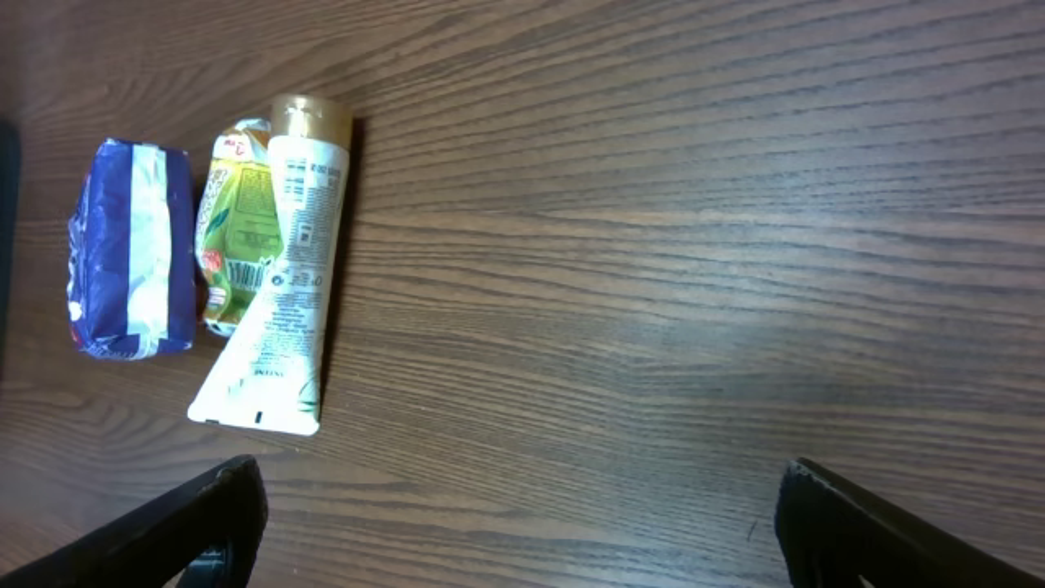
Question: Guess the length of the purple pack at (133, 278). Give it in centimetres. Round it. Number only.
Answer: 13

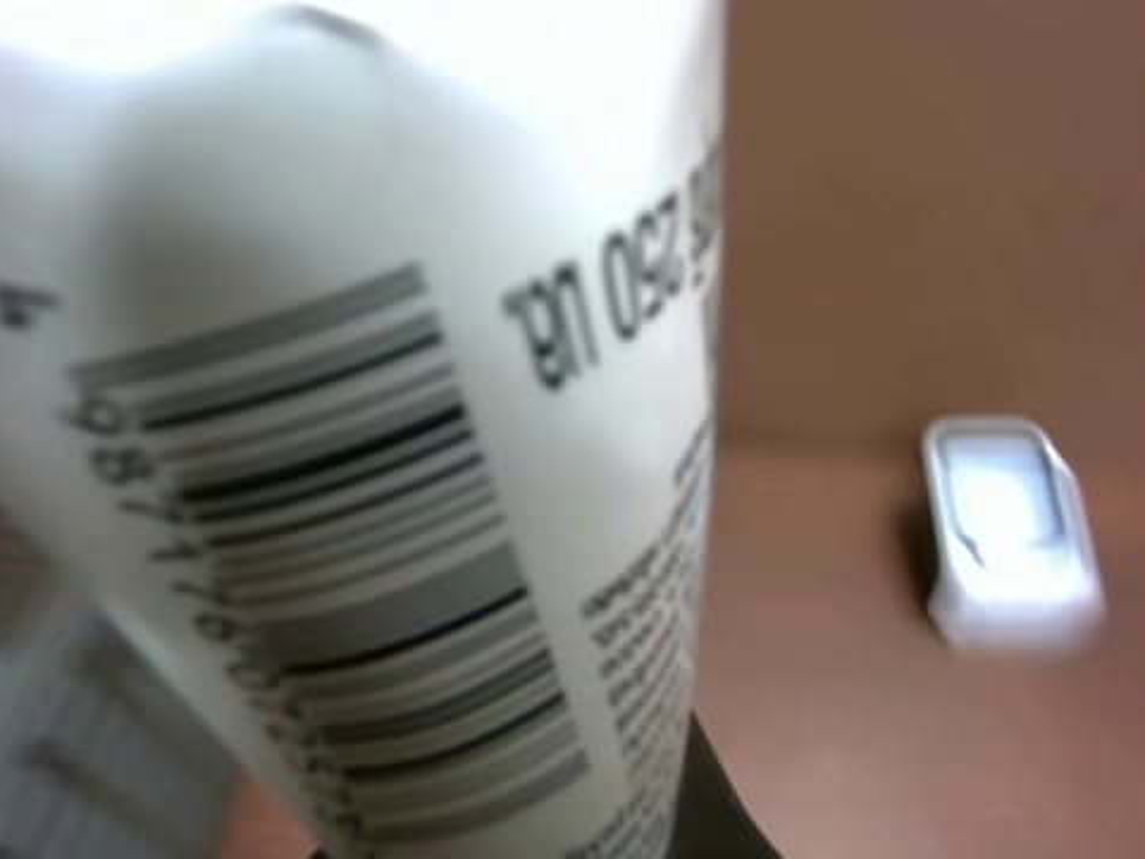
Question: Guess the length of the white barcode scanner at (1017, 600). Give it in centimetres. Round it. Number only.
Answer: 16

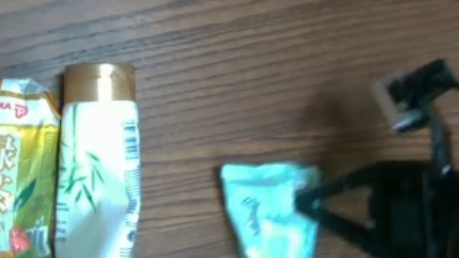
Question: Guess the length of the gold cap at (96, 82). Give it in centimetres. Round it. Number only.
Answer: 5

